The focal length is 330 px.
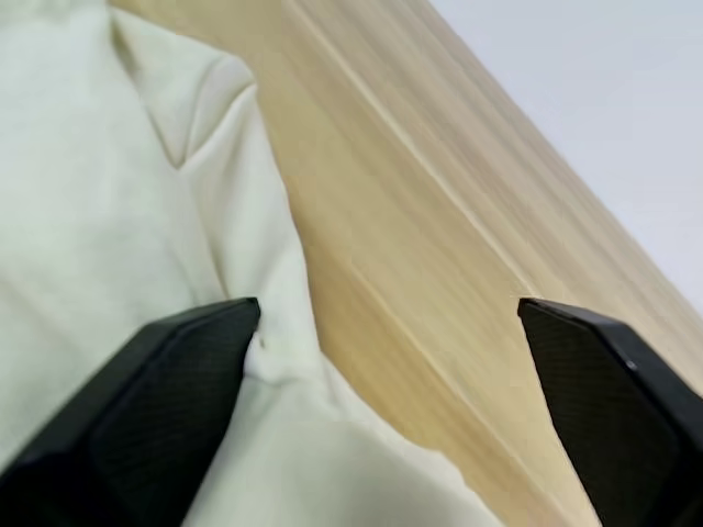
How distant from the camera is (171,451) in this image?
6.4 cm

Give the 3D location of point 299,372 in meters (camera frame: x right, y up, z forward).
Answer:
(-0.017, -0.027, 0.098)

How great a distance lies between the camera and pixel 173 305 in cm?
8.3

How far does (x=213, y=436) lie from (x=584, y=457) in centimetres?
8.0

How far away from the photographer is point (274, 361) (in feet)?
0.310

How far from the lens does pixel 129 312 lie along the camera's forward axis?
0.258 feet

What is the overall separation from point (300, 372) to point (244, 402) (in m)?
0.018

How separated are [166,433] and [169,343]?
1.7cm

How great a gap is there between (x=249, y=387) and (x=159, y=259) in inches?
1.56

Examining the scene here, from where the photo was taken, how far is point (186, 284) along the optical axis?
0.282 feet

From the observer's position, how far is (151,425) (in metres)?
0.057

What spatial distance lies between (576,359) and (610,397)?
1.1 centimetres

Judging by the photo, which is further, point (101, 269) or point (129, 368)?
point (101, 269)

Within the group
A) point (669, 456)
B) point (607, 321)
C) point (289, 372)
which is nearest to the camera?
point (669, 456)

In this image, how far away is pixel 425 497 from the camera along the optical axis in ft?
0.375

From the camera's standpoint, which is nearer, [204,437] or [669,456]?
[669,456]

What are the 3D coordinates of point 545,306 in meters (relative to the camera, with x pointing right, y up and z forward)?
(0.049, -0.007, 0.086)

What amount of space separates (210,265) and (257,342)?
0.025 metres

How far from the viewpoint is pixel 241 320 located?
0.265 feet

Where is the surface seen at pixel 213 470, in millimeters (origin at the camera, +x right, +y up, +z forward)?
(-33, -44, 77)

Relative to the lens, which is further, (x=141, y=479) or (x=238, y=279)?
(x=238, y=279)

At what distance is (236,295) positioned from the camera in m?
0.097

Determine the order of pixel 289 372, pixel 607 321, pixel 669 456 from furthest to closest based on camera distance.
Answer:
pixel 289 372, pixel 607 321, pixel 669 456
